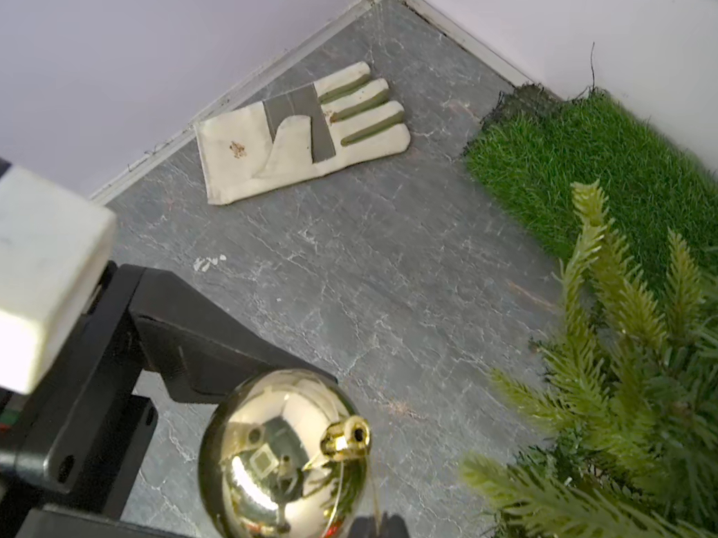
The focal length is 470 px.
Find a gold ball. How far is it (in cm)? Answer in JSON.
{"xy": [286, 442], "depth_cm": 14.8}
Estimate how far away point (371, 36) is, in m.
0.65
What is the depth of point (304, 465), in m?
0.15
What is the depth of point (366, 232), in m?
0.53
